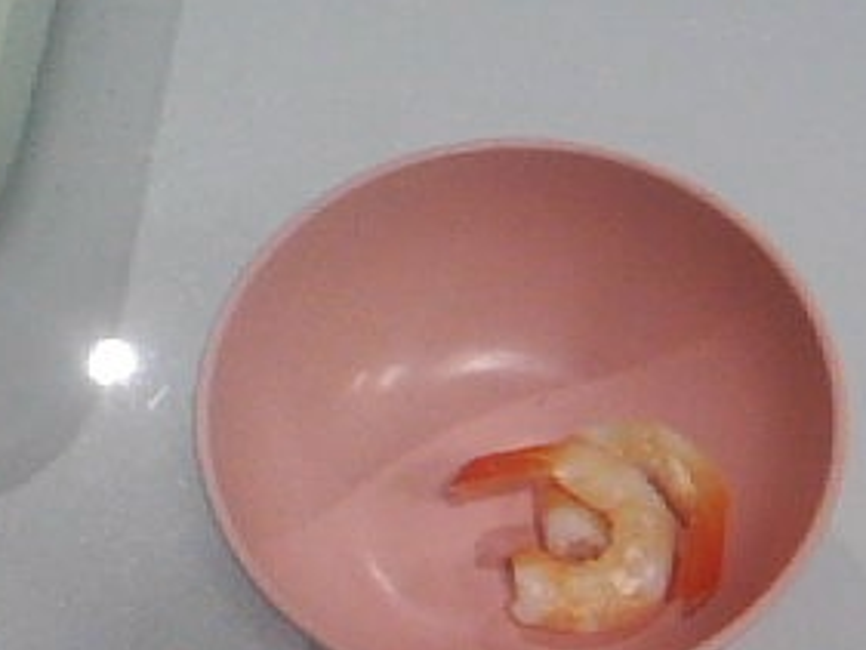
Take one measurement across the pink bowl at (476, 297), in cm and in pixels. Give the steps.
Physical size ≈ 13.3 cm
Edges: (198, 425), (845, 425)
Size in the image = 845 − 198 = 647 px
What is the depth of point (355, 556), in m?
0.353
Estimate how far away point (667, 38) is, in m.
0.435
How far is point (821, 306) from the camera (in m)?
0.397
